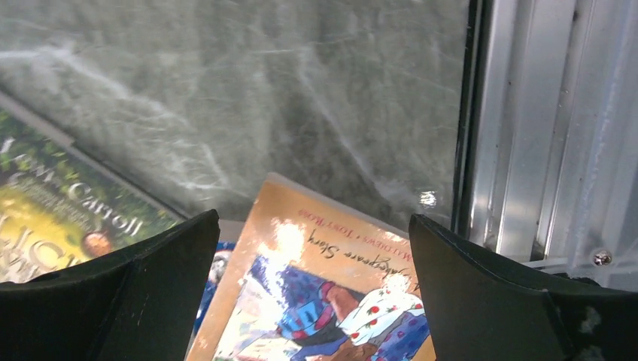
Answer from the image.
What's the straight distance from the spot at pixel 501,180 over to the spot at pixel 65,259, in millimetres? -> 258 millimetres
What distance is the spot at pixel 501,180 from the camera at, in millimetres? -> 184 millimetres
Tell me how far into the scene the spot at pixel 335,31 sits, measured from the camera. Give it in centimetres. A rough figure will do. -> 17 centimetres
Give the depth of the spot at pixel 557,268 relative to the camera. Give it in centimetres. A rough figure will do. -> 19 centimetres
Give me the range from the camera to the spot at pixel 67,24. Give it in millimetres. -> 172 millimetres
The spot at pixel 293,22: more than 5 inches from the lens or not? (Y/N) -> Y
